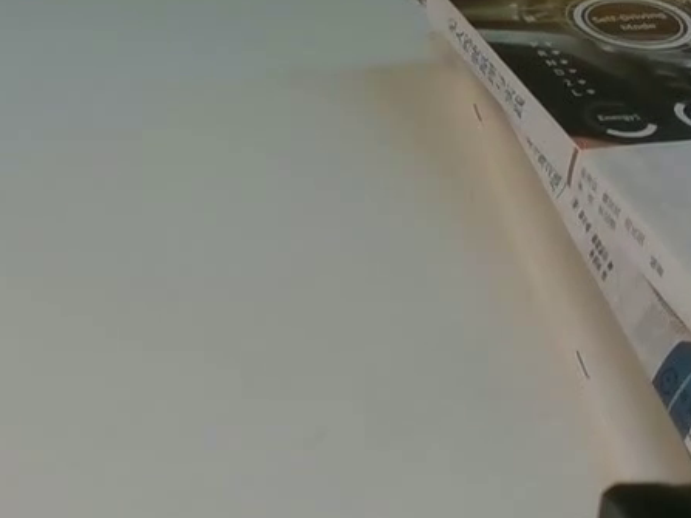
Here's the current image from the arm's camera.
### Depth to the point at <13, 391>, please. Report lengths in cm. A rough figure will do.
30 centimeters

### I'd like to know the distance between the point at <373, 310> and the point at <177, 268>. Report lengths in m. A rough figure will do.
0.05 meters

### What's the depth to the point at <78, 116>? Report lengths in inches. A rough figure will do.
16 inches

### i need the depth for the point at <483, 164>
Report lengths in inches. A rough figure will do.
16 inches

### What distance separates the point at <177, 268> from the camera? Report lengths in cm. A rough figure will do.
35 centimeters

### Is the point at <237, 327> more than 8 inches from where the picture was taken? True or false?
true

